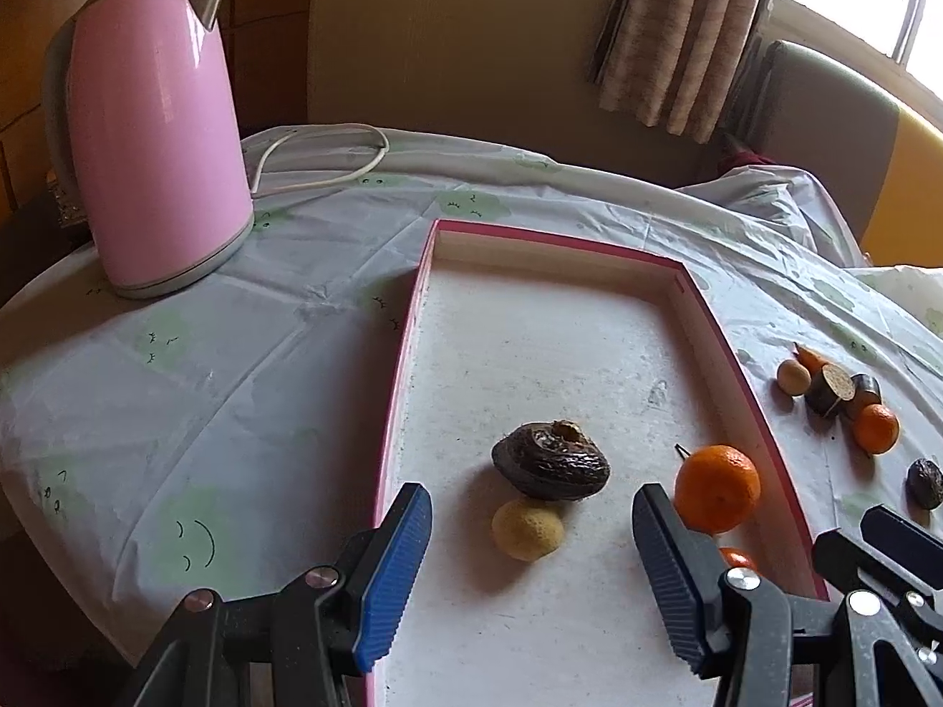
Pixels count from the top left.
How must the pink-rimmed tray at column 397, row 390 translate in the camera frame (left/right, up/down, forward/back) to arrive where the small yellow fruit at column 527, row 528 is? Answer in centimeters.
5.6 centimeters to the right, 5.1 centimeters down, 2.5 centimeters back
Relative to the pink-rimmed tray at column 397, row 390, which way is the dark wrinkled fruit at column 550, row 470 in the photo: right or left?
Right
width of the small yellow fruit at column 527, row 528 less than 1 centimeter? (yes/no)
No
